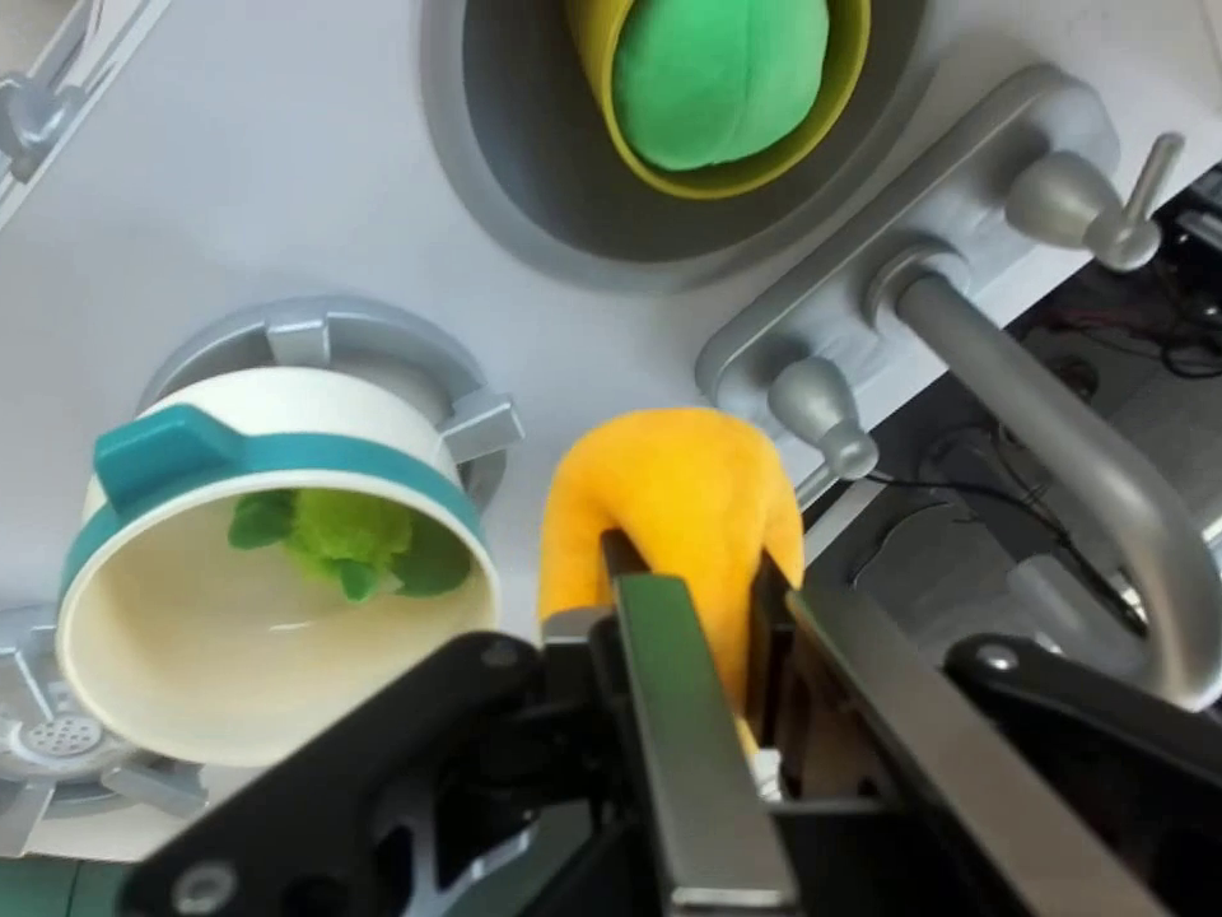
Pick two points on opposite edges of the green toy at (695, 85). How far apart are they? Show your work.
Physical span ≈ 5.7 cm
Edges: (612, 85), (820, 85)
Span in the image = 820 - 612 = 208 px
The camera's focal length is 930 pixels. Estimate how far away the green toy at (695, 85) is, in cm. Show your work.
Distance from the camera = focal length × physical span / span in the image = 930 × 5.7 / 208 = 25.5 cm
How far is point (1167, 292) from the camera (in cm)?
196.5
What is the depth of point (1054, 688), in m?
0.116
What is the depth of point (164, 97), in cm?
24.8
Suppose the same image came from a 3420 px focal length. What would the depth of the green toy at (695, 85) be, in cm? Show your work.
Distance from the camera = focal length × physical span / span in the image = 3420 × 5.7 / 208 = 93.7 cm
